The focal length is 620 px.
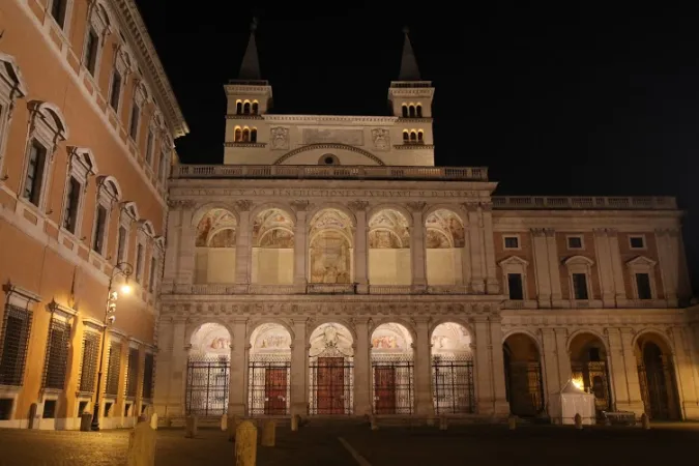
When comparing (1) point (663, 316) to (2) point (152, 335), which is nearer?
(2) point (152, 335)

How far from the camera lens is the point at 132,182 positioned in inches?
993

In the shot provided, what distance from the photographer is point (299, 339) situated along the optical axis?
30672 mm

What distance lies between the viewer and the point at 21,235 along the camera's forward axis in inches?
621

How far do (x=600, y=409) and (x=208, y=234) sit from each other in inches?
975

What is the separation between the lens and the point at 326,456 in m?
12.3

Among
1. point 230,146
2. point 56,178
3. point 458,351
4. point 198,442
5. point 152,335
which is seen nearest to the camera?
point 198,442

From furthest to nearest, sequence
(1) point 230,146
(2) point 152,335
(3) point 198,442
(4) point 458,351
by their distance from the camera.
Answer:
(1) point 230,146, (4) point 458,351, (2) point 152,335, (3) point 198,442

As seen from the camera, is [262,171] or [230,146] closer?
[262,171]

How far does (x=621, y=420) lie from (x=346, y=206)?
17218 millimetres

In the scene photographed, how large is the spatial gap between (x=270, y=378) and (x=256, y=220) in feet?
28.4

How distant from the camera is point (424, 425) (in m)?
27.8

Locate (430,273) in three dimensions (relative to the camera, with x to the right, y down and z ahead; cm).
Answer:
(478, 242, 3641)

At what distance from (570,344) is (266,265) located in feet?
60.8

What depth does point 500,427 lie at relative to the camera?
2608 cm

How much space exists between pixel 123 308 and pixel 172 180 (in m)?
10.2

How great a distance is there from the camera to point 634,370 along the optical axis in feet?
115

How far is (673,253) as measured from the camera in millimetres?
37125

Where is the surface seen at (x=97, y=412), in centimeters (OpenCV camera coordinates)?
(-742, 530, 1816)

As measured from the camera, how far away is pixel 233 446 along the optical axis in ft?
46.6

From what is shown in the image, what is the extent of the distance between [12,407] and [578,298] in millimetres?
30400

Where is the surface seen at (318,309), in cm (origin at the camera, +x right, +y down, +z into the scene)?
(-157, 384, 3108)

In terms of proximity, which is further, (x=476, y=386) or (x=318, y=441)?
(x=476, y=386)
